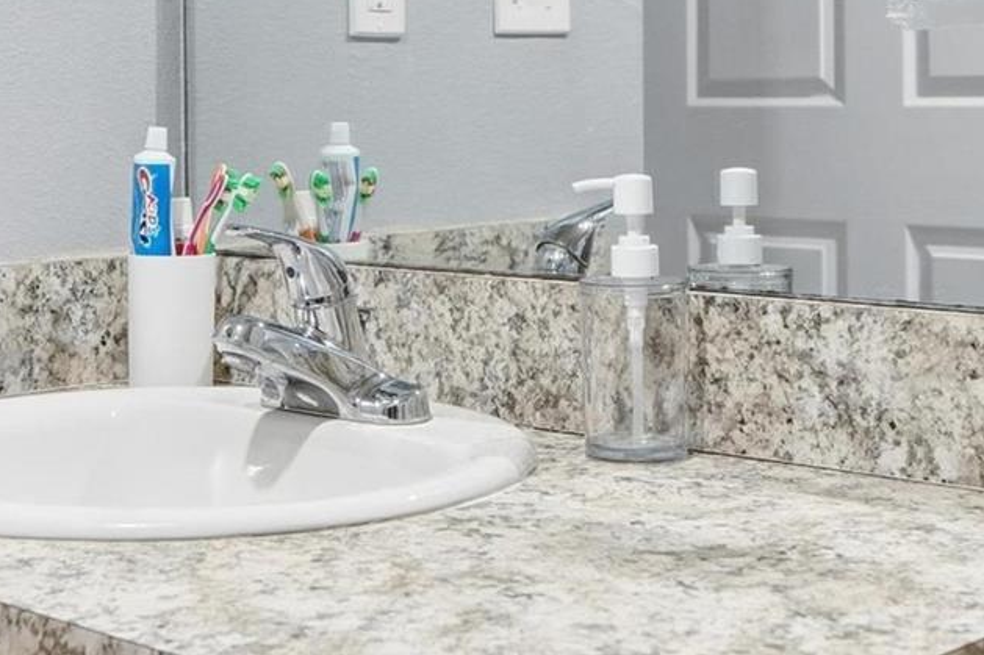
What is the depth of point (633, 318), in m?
1.22
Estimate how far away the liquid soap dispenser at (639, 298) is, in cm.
125.4
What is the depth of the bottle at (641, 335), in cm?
125.4
